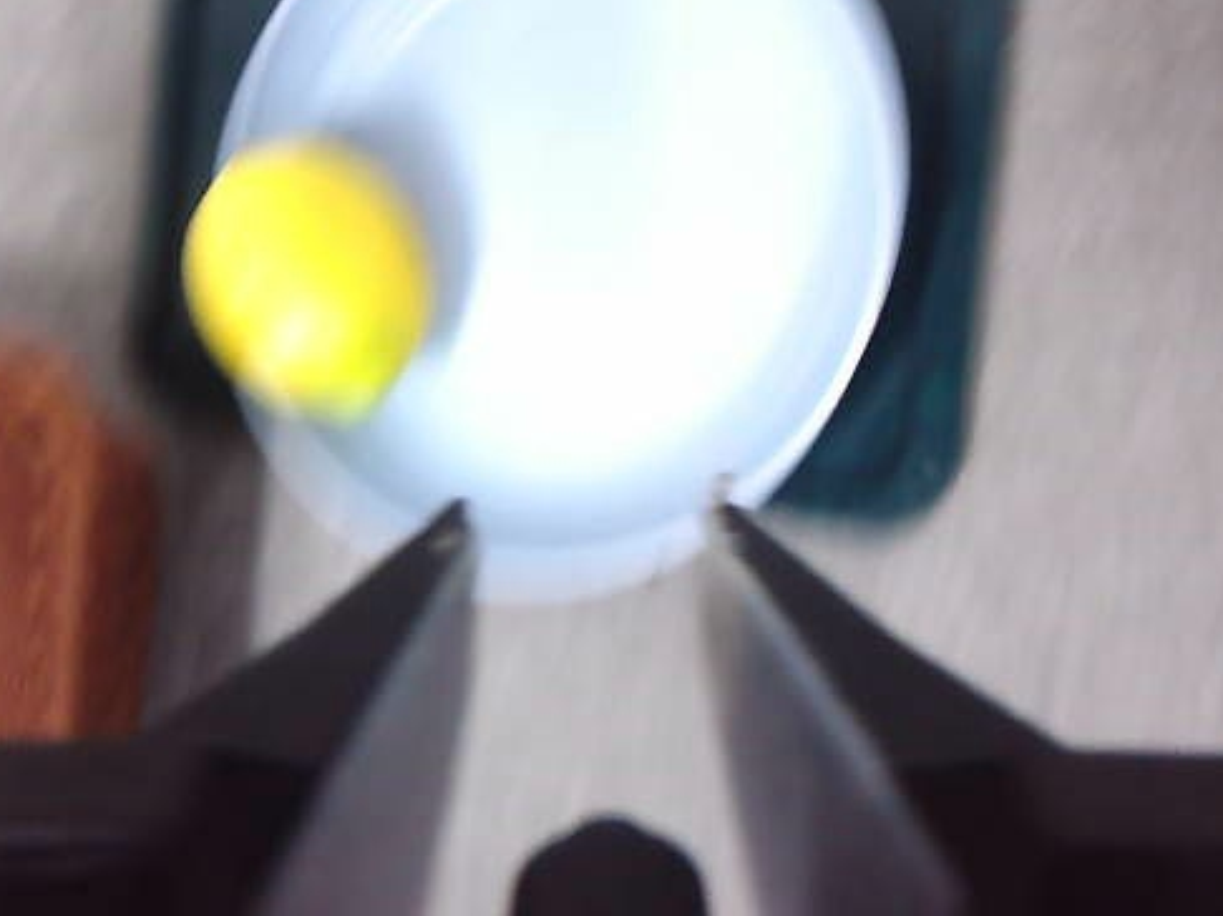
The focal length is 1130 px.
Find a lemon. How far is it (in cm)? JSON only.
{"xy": [308, 275], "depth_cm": 28.2}
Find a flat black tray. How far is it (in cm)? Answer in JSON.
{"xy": [934, 285], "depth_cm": 27.1}
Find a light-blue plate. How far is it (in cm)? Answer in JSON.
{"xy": [650, 215], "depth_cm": 29.7}
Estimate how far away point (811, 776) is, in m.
0.10
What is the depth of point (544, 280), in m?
0.31
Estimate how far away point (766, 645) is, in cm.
10.6
